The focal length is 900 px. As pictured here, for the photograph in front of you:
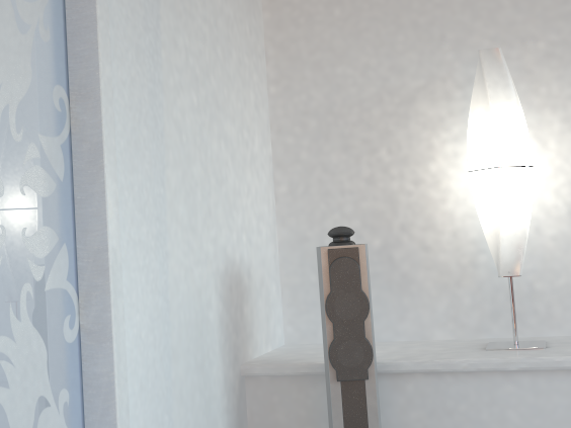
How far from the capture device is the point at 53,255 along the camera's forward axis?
2.55m

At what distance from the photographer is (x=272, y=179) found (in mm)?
4351

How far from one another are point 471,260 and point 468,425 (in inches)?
33.6

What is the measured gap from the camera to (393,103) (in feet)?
13.8

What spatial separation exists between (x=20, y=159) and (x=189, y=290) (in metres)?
1.01

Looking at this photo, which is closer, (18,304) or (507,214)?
(18,304)

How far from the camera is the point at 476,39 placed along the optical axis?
4098 millimetres

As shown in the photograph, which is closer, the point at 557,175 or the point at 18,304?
the point at 18,304

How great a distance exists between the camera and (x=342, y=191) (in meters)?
4.27

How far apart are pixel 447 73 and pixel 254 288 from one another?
4.37 feet

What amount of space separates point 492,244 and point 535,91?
769 millimetres

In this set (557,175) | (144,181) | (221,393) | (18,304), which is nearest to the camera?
(18,304)

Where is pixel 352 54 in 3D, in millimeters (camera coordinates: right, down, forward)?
(322, -764, 4260)

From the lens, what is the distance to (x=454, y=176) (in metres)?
4.12

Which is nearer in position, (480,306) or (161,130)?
(161,130)

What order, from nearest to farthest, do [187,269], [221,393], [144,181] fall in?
[144,181] → [187,269] → [221,393]

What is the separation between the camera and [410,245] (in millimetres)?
4177

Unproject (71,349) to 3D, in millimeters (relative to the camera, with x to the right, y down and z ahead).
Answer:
(-619, 391, 2612)

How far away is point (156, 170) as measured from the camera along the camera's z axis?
3047mm

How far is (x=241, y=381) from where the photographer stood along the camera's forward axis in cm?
372

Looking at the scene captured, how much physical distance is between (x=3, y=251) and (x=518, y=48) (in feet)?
8.62

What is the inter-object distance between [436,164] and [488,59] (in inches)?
23.6

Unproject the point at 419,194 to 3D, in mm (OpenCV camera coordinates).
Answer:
(620, -90, 4164)
